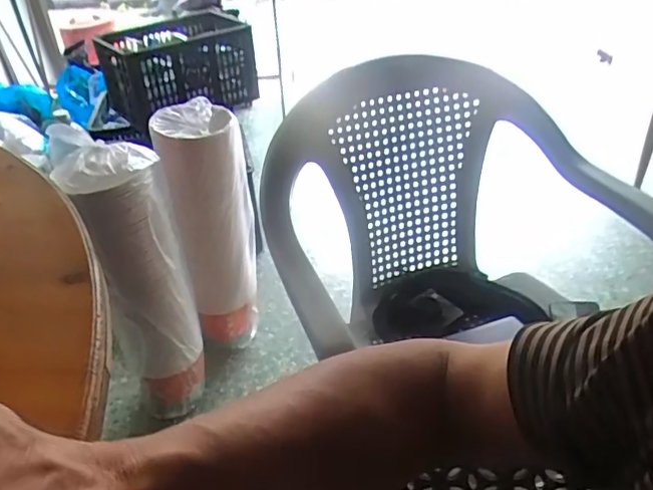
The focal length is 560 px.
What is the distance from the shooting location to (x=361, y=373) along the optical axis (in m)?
0.328

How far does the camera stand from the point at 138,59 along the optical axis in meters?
1.583

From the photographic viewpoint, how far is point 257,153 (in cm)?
204.4

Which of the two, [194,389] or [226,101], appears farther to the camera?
[226,101]

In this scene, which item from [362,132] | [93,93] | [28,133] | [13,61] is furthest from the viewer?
[13,61]

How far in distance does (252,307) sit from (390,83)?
73.3cm

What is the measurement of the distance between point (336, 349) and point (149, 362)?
683mm

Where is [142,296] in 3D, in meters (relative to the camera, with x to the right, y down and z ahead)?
(-0.342, 0.096, 1.048)

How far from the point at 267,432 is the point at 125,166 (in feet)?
2.487

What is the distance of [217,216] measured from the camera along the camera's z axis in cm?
121.9

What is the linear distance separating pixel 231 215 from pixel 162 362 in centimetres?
34.7

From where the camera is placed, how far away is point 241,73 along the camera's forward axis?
1702 mm

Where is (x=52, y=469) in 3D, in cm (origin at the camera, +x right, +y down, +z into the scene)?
(-9.3, 7.6, 19.0)

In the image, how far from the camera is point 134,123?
1.780 m

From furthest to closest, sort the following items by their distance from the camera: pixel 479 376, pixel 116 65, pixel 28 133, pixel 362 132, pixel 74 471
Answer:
1. pixel 28 133
2. pixel 116 65
3. pixel 362 132
4. pixel 479 376
5. pixel 74 471

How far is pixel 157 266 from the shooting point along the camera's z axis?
1043 mm

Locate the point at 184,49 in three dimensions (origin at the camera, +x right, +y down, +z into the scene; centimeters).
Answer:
(-41.1, -56.3, 162.4)

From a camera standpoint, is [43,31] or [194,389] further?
[43,31]

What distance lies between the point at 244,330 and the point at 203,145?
541mm

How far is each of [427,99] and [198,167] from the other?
461mm

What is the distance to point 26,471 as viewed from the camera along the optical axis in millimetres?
182

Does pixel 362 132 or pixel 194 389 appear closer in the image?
pixel 362 132

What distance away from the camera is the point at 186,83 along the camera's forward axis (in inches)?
65.59
